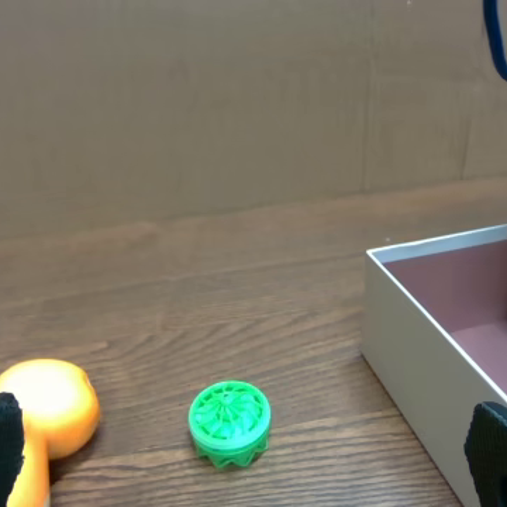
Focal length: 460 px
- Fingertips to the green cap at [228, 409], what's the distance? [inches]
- ~8 inches
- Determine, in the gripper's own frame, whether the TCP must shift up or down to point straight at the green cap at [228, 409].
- down
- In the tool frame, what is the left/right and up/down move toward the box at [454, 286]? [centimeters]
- right by 15 centimeters, down by 10 centimeters
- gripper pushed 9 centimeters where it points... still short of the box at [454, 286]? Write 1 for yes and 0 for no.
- 1
